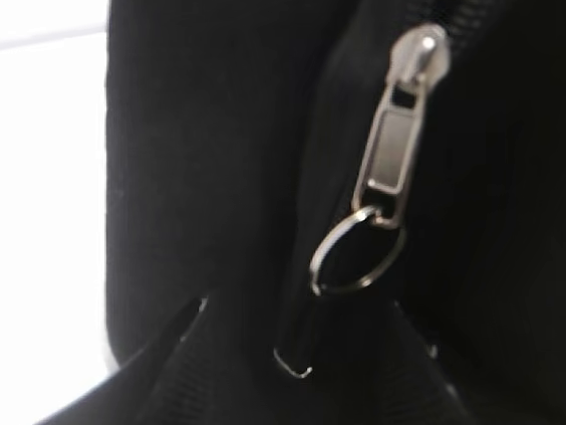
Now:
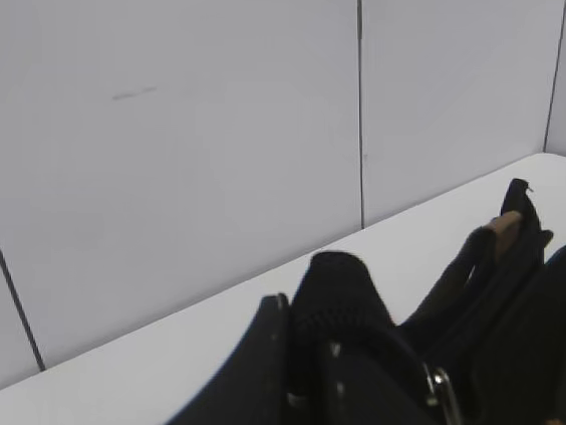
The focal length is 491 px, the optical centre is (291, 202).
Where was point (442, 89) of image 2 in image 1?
out of view
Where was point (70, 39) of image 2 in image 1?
out of view
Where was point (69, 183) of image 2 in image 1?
out of view
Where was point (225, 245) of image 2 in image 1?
out of view
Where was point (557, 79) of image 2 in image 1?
out of view
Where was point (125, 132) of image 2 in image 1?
out of view
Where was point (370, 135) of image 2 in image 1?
out of view
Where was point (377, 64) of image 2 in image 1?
out of view
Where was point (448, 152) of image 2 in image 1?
out of view
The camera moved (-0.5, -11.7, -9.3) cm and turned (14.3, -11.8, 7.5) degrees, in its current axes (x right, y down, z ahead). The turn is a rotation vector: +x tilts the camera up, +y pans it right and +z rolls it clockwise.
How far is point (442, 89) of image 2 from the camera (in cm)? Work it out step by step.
In image 1: out of view, so can't triangulate
Depth by eye ≈ 63.9 cm
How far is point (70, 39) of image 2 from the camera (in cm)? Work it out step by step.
In image 1: out of view, so can't triangulate
Depth by eye ≈ 39.1 cm
